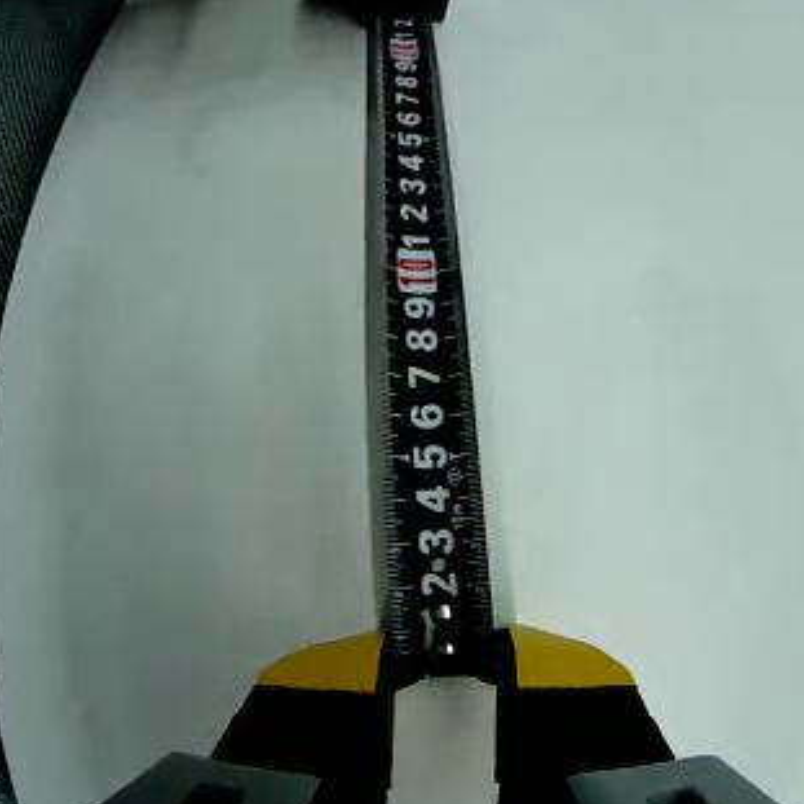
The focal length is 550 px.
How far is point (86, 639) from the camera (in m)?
0.118
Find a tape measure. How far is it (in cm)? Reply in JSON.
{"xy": [435, 570], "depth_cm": 11.0}
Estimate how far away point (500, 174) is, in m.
0.164
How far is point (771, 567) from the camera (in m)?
0.125
